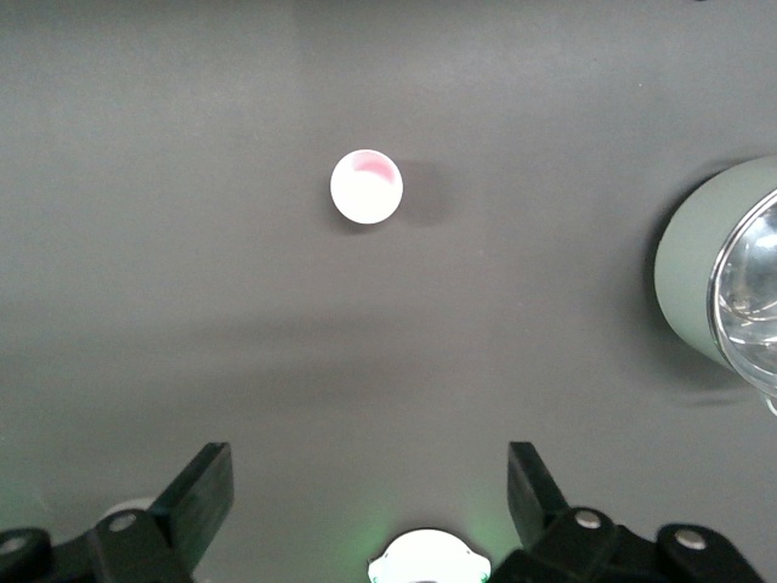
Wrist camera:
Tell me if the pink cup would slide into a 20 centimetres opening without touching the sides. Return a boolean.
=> true
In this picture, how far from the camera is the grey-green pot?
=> 48.3 centimetres
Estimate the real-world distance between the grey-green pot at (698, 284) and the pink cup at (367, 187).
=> 36.9 centimetres
